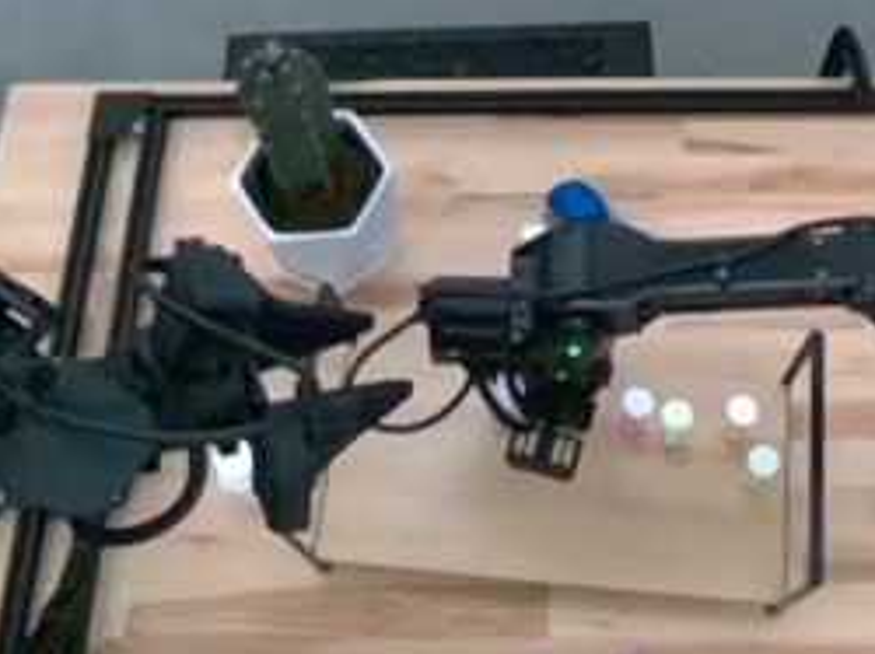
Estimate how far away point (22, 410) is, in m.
0.469
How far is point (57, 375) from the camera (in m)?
0.477
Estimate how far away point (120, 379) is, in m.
0.558
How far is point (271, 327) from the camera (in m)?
0.640
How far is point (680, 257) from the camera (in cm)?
72.3
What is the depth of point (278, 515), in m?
0.543
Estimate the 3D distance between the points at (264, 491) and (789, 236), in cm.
36.5
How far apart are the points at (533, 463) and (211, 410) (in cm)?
33.2
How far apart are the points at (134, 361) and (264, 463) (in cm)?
9.5
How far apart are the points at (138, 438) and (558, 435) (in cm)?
37.1
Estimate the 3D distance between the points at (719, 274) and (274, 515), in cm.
31.7
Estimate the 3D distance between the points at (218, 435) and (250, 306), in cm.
8.0
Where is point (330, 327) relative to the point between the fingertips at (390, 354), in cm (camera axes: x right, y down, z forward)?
-3.6, -1.6, 0.7
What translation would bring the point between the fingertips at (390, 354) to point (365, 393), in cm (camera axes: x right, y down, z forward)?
-0.7, 1.7, -4.6
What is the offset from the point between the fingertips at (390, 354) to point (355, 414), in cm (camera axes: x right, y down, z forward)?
-1.2, 2.8, -4.5
